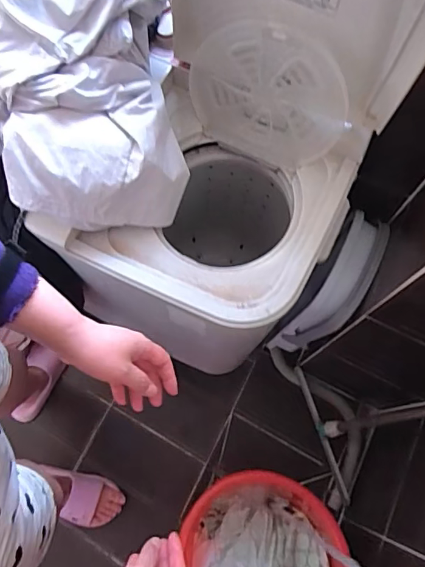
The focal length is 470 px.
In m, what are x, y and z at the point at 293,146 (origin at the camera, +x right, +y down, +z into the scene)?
(0.117, -0.202, 0.688)

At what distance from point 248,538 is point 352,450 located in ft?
1.167

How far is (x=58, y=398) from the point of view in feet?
4.495

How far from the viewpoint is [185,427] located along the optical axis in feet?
4.445

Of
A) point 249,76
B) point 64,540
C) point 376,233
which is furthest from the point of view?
point 64,540

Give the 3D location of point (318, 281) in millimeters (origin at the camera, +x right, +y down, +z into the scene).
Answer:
(218, -7, 1015)

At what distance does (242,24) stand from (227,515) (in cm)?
100.5

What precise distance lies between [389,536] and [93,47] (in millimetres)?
1041

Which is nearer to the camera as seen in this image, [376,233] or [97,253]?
[97,253]

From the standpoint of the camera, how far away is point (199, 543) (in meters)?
1.128

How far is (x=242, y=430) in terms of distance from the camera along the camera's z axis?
53.89 inches

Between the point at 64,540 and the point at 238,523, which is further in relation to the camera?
the point at 64,540

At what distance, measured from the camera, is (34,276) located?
0.430 m

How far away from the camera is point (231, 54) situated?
1.998 ft

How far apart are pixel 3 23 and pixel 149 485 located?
1.135m

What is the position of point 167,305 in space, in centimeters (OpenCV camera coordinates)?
(-6.5, 2.9, 67.9)

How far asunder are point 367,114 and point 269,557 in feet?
2.993

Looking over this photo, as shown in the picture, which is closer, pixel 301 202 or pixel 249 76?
pixel 249 76

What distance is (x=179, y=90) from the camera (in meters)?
0.735

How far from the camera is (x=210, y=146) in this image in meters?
0.758

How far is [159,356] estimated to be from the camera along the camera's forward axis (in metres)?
0.525

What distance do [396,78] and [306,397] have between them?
3.200 feet

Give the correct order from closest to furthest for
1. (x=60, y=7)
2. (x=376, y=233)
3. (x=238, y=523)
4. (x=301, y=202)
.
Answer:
(x=60, y=7)
(x=301, y=202)
(x=376, y=233)
(x=238, y=523)
